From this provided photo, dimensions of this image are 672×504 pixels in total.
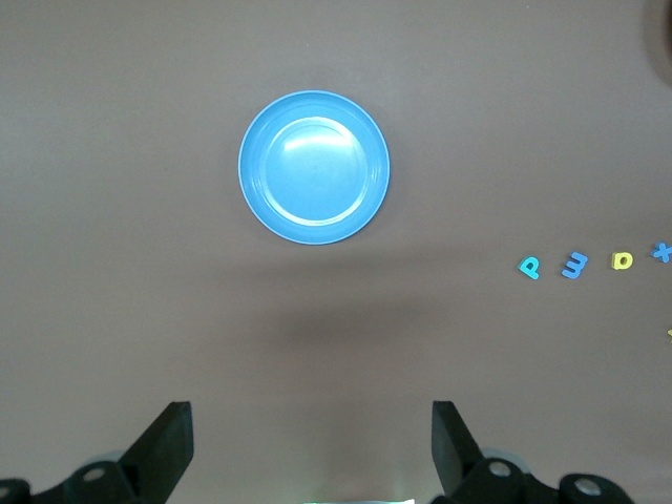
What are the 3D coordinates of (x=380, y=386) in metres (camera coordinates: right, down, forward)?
(0.063, 0.197, 0.615)

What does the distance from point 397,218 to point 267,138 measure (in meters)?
0.206

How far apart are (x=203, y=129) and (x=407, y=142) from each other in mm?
274

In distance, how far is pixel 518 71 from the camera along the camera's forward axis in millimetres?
522

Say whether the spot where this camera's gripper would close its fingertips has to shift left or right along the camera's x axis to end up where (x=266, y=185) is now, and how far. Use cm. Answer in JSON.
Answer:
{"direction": "left", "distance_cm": 8.8}

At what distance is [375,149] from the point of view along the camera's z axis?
53.4 centimetres

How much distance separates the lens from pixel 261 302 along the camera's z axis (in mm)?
590

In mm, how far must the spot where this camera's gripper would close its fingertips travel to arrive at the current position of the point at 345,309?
428

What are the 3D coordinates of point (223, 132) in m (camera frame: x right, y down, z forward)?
(-0.155, -0.165, 0.542)

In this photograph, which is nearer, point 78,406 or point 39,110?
point 39,110

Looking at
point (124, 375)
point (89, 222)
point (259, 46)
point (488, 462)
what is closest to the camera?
point (488, 462)

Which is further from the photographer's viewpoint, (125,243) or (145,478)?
(125,243)

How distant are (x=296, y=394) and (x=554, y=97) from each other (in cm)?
55.2

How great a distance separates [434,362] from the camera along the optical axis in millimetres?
607

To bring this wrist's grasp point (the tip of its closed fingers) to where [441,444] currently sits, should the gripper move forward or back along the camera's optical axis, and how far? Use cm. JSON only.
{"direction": "back", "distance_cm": 2.4}

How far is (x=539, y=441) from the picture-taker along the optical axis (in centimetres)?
63.2

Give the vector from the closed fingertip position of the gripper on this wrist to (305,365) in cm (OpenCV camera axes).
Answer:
(-4.1, 10.2, 44.5)

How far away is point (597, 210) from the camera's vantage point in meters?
0.559

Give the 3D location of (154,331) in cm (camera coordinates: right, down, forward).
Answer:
(-27.4, 11.1, 60.1)

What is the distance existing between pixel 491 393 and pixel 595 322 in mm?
183

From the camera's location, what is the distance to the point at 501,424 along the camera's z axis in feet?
2.055

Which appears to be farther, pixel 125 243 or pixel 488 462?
pixel 125 243

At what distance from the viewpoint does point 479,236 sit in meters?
0.568

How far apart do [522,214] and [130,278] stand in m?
0.563

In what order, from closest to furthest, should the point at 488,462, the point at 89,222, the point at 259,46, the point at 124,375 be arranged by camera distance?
the point at 488,462, the point at 259,46, the point at 89,222, the point at 124,375

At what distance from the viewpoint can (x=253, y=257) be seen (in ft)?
1.892

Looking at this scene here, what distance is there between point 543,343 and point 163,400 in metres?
0.582
